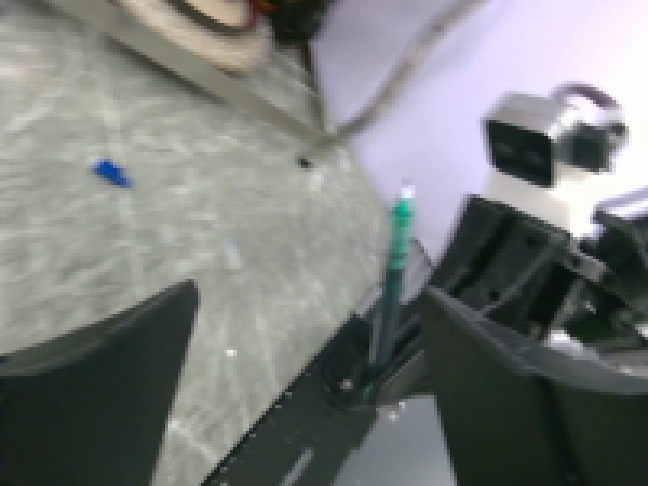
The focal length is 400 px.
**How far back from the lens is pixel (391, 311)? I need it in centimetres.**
17.7

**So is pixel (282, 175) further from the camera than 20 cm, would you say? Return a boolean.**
true

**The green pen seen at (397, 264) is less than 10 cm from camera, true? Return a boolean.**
false

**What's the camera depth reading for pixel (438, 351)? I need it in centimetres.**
12.4

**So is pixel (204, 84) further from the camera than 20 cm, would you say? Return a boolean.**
true

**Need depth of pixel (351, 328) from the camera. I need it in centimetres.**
55.1

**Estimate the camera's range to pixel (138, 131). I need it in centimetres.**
41.3

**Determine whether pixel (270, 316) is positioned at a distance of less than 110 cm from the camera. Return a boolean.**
true

